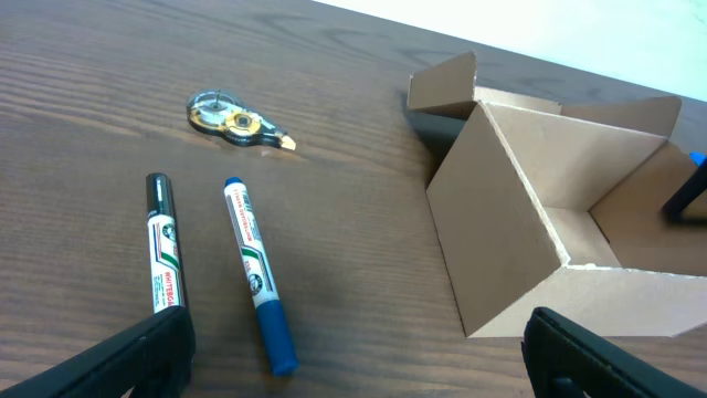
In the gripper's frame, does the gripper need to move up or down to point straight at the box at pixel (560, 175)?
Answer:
Down
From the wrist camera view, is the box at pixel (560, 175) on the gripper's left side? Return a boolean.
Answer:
False
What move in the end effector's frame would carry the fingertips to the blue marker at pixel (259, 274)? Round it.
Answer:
6 cm to the left; 6 cm down; 10 cm forward
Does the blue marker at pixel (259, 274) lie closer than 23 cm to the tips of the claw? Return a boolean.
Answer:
True
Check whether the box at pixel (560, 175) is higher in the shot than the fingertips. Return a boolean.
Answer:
True
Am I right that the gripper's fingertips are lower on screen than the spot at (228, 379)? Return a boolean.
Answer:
False
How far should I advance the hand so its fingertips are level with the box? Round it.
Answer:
22 cm
